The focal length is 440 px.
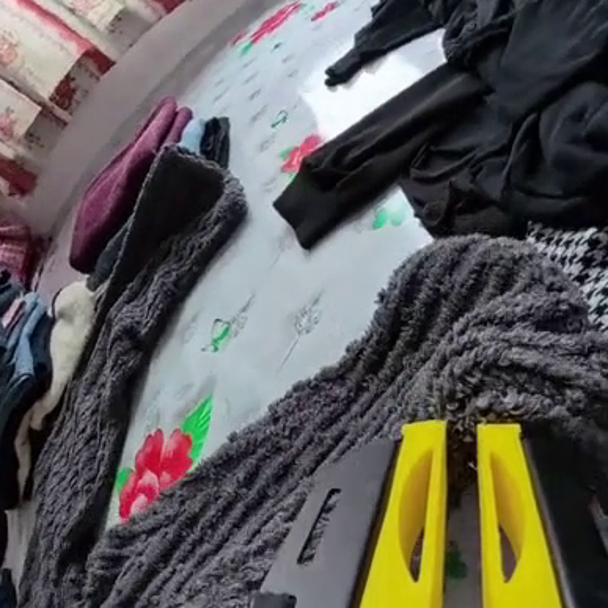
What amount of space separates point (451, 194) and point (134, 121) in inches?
65.83

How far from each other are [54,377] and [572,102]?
969mm

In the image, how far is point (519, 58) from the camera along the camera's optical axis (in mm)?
364

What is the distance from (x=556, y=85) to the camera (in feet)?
0.977

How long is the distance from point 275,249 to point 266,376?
0.568ft

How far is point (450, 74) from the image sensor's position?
497 mm

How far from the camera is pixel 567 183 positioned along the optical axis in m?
0.259

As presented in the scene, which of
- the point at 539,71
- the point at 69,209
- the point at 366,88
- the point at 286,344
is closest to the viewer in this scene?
the point at 539,71

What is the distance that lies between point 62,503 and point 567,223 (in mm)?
763

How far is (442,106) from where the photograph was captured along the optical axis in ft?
1.501

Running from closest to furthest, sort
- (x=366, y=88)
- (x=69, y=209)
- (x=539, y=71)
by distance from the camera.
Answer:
(x=539, y=71)
(x=366, y=88)
(x=69, y=209)

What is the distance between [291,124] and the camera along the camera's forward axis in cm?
72.9

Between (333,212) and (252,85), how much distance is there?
0.669m

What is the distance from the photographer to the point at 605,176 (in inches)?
8.72

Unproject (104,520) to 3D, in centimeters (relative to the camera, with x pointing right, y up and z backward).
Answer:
(-31.1, -28.8, -58.3)

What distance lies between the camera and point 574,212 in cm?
25.9

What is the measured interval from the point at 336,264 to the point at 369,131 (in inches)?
7.05

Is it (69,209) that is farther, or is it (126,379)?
(69,209)

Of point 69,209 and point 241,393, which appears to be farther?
point 69,209

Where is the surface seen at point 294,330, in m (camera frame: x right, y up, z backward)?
(-0.010, -0.026, -0.457)

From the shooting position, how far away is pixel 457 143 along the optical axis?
0.432 metres

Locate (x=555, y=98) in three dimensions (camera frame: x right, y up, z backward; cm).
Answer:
(18.1, 17.6, -30.3)
